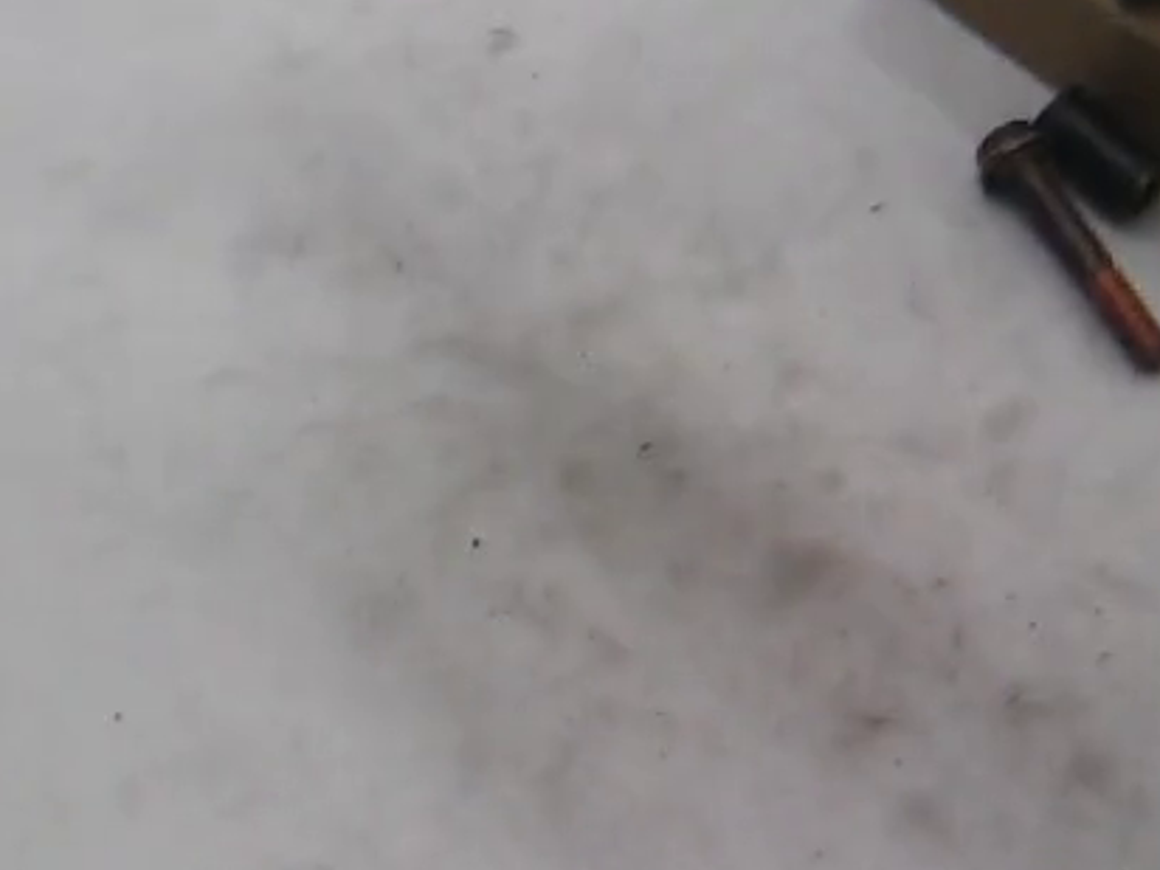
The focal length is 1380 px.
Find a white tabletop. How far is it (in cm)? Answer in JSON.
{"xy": [105, 412], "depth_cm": 36.8}
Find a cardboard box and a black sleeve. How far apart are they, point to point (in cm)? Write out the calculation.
Cardboard box: at (1121, 66), depth ≈ 36.7 cm
Black sleeve: at (1096, 147), depth ≈ 36.1 cm
Gap in the image plane ≈ 2.6 cm
Depth gap = 36.7 − 36.1 = 0.6 cm
Distance = √(gap in the image plane² + depth gap²) = √(2.6² + 0.6²) = 2.7 cm
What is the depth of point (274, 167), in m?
0.397
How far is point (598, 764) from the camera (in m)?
0.319
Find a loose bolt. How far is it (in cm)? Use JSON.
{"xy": [1074, 249], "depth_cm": 35.6}
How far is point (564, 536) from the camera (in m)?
0.343
